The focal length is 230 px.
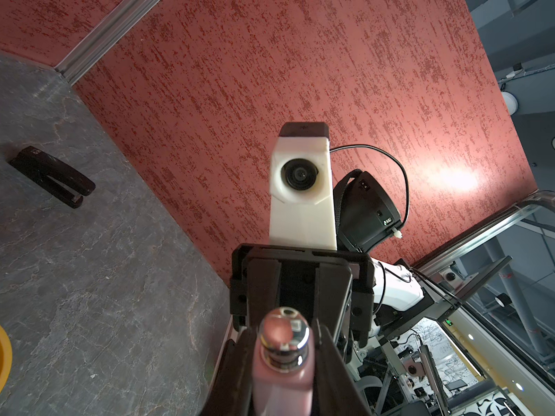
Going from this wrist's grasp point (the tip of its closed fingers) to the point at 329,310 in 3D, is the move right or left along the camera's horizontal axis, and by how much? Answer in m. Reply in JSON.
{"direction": "right", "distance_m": 0.025}

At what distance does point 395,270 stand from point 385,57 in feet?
1.78

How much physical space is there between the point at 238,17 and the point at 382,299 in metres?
0.69

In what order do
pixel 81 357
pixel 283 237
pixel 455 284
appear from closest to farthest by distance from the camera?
pixel 283 237 < pixel 81 357 < pixel 455 284

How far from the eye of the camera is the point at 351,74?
2.072 ft

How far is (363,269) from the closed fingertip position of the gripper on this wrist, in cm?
9.1

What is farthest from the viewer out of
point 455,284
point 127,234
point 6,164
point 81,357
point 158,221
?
point 455,284

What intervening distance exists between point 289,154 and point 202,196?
25.09 inches

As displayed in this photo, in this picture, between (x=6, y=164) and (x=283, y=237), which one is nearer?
(x=283, y=237)

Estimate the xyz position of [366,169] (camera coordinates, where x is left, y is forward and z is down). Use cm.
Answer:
(-26.7, 69.1, -10.9)

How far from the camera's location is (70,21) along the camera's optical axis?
0.54 metres

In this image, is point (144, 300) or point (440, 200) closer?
point (144, 300)

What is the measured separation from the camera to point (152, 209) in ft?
1.99

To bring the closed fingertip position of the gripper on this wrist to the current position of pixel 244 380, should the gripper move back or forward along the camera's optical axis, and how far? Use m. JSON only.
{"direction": "back", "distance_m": 0.028}

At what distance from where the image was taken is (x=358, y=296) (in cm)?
16.6

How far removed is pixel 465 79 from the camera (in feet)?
2.05

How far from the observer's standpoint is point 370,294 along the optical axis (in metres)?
0.16

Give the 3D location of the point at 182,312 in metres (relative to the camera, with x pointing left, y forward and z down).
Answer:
(0.204, 0.510, 0.210)

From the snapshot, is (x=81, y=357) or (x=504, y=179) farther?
(x=504, y=179)

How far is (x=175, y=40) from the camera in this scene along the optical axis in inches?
24.44

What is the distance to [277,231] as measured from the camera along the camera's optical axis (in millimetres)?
172

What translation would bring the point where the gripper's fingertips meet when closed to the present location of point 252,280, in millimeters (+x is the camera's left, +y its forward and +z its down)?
(18, 45, -9)

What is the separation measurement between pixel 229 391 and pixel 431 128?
0.80 metres

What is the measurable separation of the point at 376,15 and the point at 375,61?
100 millimetres

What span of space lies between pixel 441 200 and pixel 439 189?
0.03 metres

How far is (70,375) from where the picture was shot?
297 millimetres

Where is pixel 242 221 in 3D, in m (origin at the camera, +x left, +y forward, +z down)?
(0.109, 0.740, 0.039)
